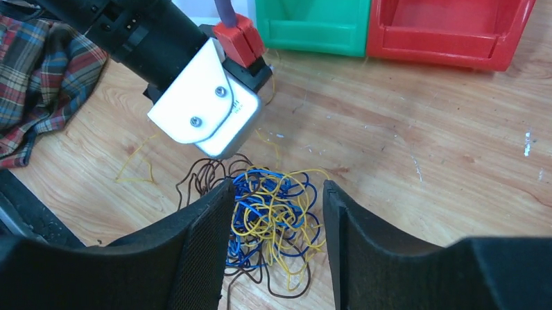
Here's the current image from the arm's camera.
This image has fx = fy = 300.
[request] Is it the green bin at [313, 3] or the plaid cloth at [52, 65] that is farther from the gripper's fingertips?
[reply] plaid cloth
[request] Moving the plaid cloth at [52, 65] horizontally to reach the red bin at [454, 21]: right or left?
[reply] right
